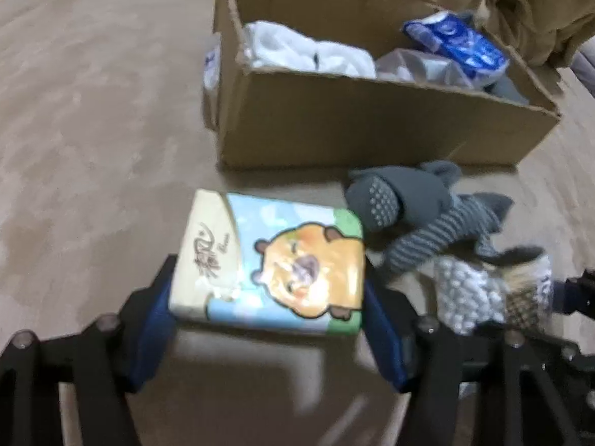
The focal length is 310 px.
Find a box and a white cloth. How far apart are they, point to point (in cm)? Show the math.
Box: at (258, 263), depth: about 9.6 cm
White cloth: at (275, 45), depth: about 16.3 cm
Difference in the image plane: about 10.3 cm
Depth difference = 16.3 - 9.6 = 6.7 cm
Distance = sqrt(difference in the image plane^2 + depth difference^2) = sqrt(10.3^2 + 6.7^2) = 12.3 cm
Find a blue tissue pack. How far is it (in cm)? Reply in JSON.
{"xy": [444, 33], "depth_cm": 18.4}
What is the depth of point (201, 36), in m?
0.22
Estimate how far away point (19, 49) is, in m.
0.19
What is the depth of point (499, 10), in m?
0.35
